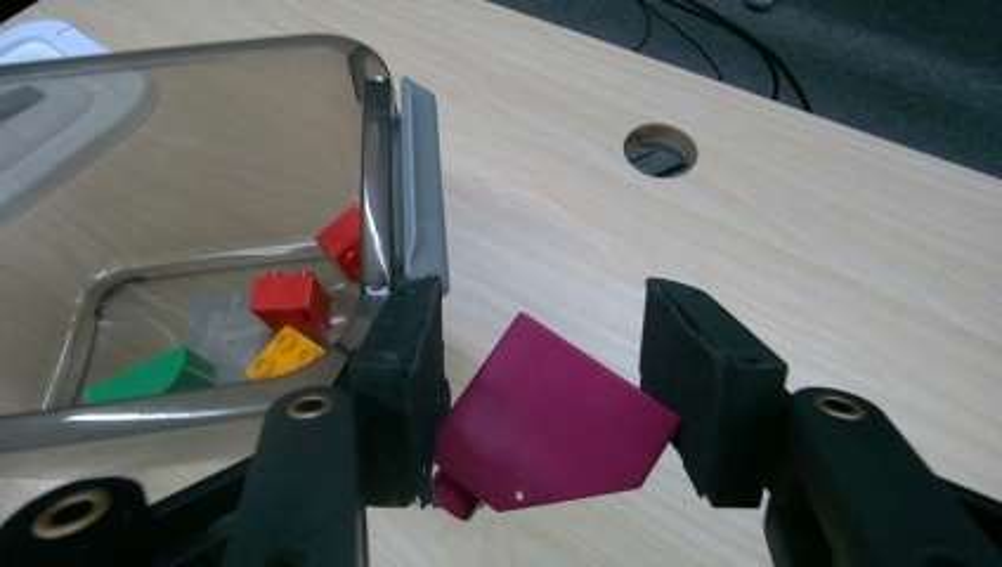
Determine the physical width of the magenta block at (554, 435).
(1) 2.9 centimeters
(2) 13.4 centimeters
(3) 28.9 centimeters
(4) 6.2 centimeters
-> (1) 2.9 centimeters
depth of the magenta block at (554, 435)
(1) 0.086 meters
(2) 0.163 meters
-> (1) 0.086 meters
